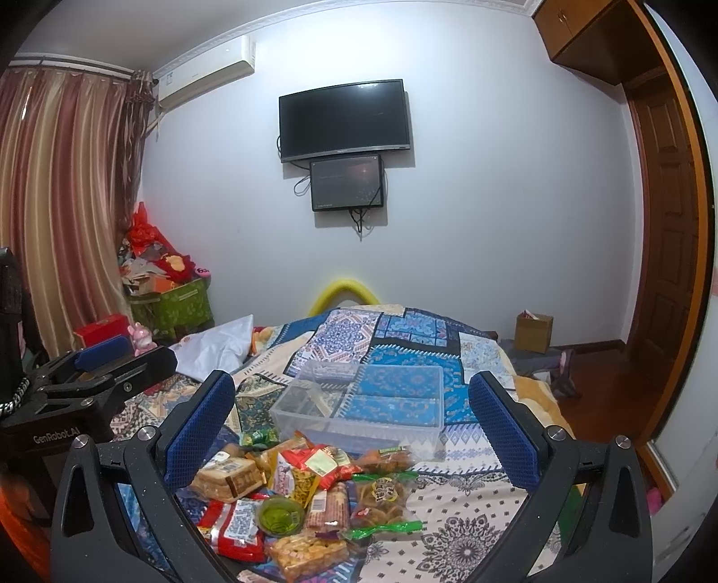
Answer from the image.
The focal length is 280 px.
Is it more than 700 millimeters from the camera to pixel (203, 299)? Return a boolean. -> True
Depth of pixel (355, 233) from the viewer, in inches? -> 60.2 inches
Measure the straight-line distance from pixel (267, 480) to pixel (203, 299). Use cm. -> 168.6 centimeters
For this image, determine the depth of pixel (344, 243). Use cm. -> 155.5 centimeters
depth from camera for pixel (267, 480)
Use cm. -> 31.2 centimeters
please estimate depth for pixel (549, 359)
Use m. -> 1.126 meters
